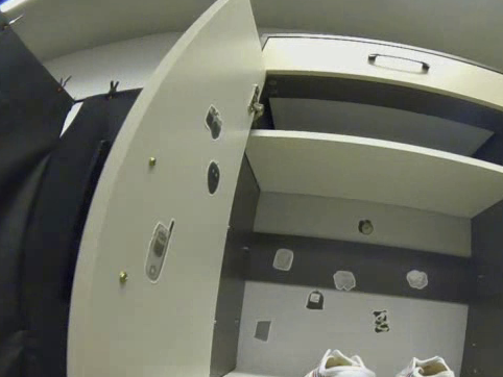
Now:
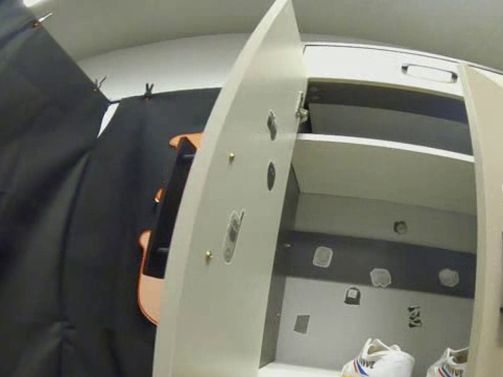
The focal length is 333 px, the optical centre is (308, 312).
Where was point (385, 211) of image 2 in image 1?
[351, 210]
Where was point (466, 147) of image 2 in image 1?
[436, 141]
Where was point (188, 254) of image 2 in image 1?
[94, 276]
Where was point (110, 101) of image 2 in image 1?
[74, 100]
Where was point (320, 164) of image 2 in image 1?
[280, 161]
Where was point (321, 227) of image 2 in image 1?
[282, 228]
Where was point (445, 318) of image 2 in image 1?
[414, 322]
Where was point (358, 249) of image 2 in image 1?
[321, 251]
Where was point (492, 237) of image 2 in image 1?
moved
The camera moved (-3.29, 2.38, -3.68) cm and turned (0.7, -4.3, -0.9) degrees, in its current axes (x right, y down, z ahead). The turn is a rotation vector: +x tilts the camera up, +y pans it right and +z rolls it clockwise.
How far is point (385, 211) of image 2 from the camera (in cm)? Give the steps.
Match in image 1: (351, 210)
Lens distortion: too large to triangulate
Depth ≈ 75.2 cm
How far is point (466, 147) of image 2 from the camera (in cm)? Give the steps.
Match in image 1: (436, 141)
Lens distortion: too large to triangulate
Depth ≈ 64.0 cm
